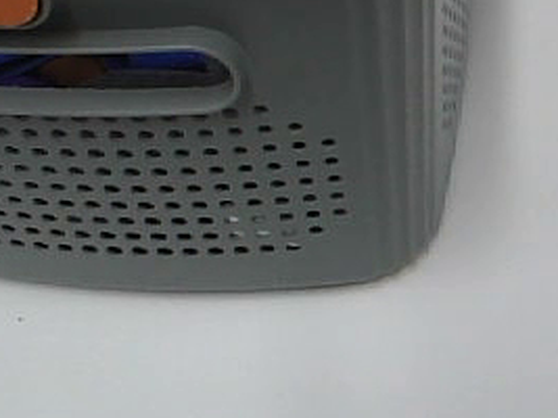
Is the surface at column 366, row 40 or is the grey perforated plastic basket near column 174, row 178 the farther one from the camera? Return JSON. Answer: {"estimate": "grey perforated plastic basket near column 174, row 178"}
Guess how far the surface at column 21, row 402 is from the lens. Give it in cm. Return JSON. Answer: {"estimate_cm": 42.6}
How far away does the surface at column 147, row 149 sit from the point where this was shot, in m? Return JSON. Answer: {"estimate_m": 0.362}
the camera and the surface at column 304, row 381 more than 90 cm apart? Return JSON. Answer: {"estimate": false}
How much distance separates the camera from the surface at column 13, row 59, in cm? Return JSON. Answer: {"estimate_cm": 49.9}
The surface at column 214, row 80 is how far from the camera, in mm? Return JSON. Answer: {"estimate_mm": 374}
